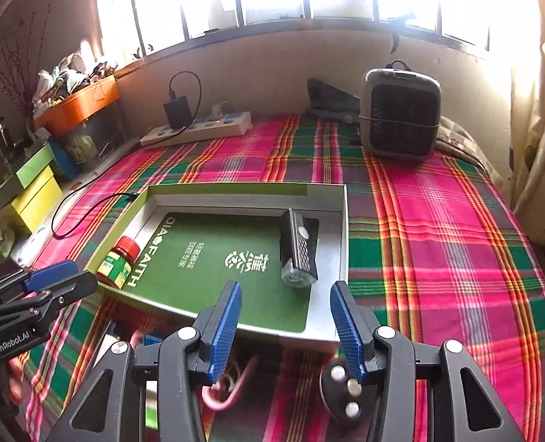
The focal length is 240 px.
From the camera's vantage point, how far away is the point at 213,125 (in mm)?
428

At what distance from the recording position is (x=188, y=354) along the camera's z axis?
69 millimetres

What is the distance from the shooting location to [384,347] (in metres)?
0.067

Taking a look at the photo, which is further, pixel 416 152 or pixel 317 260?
pixel 416 152

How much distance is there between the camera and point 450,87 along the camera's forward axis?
33.5cm

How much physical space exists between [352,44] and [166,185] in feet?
1.383

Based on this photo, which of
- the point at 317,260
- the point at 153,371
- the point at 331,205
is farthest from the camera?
the point at 331,205

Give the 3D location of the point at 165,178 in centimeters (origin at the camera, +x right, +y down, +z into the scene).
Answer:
(-17.2, -6.8, 34.9)

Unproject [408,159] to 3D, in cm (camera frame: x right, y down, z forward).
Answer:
(19.5, -9.2, 29.5)

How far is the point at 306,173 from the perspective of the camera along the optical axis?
0.995 ft

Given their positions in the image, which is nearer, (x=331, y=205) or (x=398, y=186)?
(x=331, y=205)

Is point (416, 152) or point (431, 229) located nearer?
point (431, 229)

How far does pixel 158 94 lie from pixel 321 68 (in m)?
0.407

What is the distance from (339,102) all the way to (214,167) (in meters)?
0.275

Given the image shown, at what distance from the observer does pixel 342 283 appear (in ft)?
0.349

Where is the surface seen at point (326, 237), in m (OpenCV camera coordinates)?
(0.050, 0.015, 0.217)

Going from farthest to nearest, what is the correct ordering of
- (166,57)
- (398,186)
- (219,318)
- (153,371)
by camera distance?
(166,57) > (398,186) > (219,318) > (153,371)

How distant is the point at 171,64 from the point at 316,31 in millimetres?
340

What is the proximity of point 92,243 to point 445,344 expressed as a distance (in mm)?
383

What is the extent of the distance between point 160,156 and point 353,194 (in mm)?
378

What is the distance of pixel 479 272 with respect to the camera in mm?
160

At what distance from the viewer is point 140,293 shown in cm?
19.7

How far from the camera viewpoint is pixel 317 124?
42.9cm
